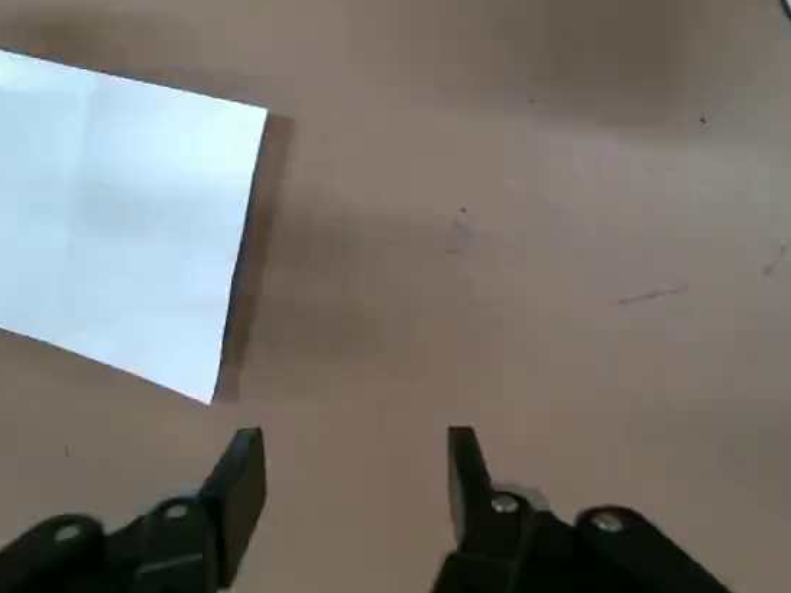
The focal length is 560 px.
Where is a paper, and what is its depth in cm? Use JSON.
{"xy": [84, 227], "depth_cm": 41.5}
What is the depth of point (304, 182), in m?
0.385
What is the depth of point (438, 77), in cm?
36.3
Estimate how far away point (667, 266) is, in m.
0.349
